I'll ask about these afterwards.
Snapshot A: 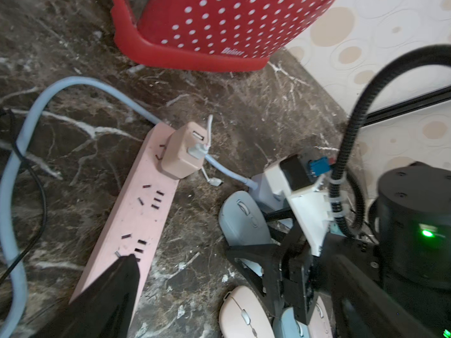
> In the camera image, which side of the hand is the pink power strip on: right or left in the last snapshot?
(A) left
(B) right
A
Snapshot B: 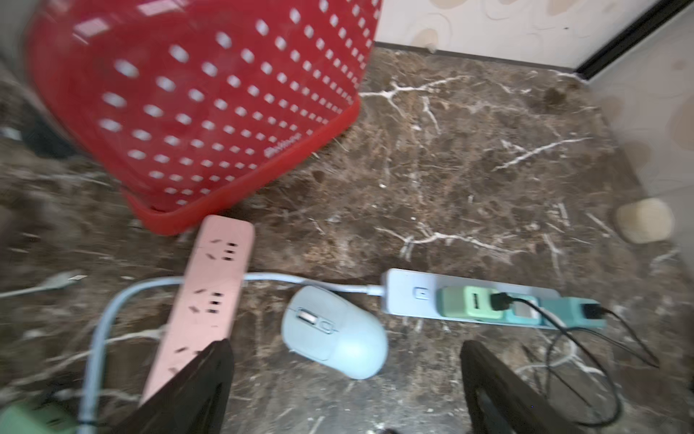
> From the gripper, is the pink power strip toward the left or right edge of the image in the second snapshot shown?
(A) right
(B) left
B
